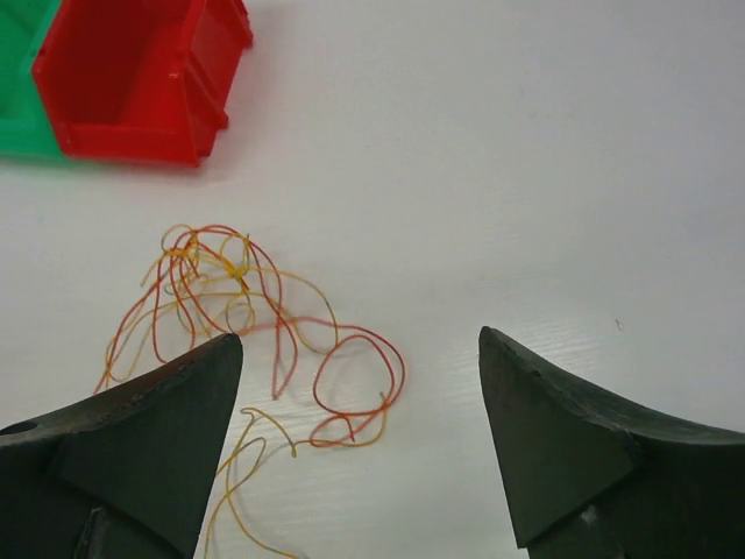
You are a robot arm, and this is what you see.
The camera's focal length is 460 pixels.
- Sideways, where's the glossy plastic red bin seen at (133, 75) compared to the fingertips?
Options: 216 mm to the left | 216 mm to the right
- 216 mm to the left
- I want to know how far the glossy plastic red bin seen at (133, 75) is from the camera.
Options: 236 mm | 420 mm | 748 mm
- 420 mm
